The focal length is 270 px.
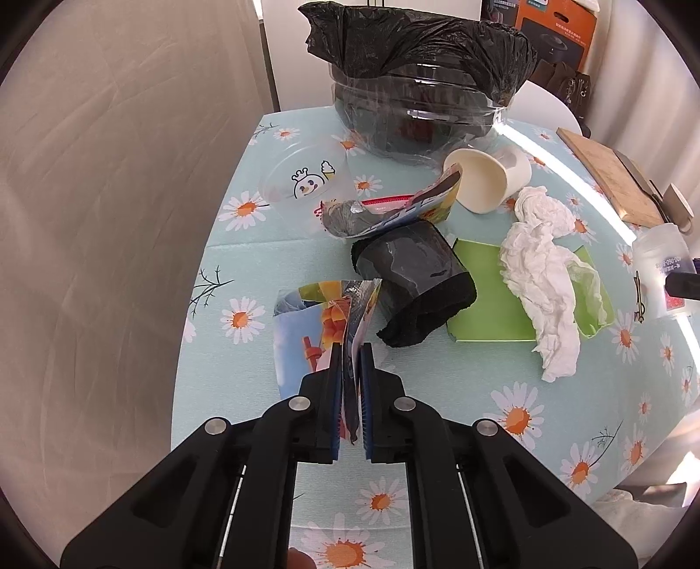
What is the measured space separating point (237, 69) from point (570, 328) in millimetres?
1015

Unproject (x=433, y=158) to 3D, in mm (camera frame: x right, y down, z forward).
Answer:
(100, -151, 285)

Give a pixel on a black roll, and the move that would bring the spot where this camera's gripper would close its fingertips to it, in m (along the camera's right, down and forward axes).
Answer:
[416, 280], offset (0.041, -0.038, 0.032)

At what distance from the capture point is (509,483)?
1.63 inches

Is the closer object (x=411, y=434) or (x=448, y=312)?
(x=411, y=434)

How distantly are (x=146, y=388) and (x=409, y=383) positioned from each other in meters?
0.432

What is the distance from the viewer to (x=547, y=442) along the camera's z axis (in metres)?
0.142

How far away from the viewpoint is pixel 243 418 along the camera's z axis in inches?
6.65

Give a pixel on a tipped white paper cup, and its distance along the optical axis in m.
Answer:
(486, 184), 0.223 m

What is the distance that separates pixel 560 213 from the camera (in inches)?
8.11

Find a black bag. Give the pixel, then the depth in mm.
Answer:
(419, 83), 190 mm

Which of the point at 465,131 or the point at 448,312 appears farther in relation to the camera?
the point at 465,131

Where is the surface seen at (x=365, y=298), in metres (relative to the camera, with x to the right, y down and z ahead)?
(0.008, 0.007, 0.135)

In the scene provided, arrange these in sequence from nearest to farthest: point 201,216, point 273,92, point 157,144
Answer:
point 157,144 → point 201,216 → point 273,92

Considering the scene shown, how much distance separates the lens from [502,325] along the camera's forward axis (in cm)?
18.9

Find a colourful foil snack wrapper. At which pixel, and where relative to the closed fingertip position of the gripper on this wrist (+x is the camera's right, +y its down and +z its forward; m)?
[302,332], offset (-0.025, -0.010, 0.009)

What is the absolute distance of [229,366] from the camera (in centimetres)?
18.9

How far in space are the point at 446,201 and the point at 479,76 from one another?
0.431 ft

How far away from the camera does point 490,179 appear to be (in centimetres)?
21.4

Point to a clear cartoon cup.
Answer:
[302, 179]

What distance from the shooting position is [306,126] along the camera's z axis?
0.357m

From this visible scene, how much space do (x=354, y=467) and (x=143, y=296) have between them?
0.428 meters
